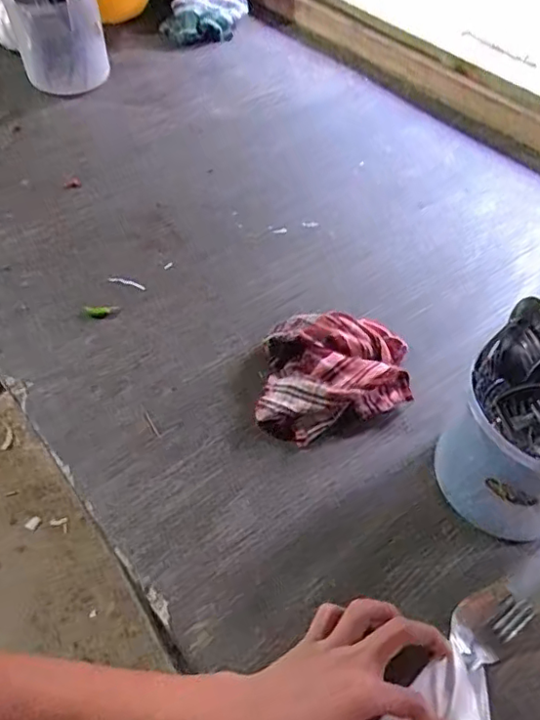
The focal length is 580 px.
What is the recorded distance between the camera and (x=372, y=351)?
612 mm

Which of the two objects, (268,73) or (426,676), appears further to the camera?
(268,73)

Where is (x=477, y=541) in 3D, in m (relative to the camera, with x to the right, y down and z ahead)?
(0.186, 0.162, 0.516)

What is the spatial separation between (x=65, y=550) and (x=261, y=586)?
116.6cm

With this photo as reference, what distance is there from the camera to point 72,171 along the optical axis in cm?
88.3

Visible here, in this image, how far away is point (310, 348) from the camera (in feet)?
1.955

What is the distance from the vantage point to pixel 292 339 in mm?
614

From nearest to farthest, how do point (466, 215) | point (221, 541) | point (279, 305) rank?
point (221, 541), point (279, 305), point (466, 215)

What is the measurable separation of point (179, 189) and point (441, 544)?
58.5 cm

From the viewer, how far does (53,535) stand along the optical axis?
153.1 cm

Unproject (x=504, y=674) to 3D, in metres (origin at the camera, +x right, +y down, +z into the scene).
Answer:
(0.182, 0.245, 0.448)

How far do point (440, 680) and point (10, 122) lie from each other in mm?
946

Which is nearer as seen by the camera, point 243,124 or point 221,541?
point 221,541

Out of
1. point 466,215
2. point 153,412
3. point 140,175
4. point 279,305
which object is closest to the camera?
point 153,412

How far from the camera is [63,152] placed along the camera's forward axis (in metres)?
0.868

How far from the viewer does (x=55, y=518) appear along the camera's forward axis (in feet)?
5.123

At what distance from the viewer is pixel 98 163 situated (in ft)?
2.921

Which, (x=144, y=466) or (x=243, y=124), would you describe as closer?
(x=144, y=466)

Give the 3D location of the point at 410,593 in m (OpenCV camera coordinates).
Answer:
(0.119, 0.197, 0.489)

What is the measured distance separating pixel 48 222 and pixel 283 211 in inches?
12.32

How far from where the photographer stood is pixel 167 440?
577 mm

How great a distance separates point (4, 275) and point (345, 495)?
0.499 metres

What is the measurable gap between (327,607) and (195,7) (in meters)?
1.084
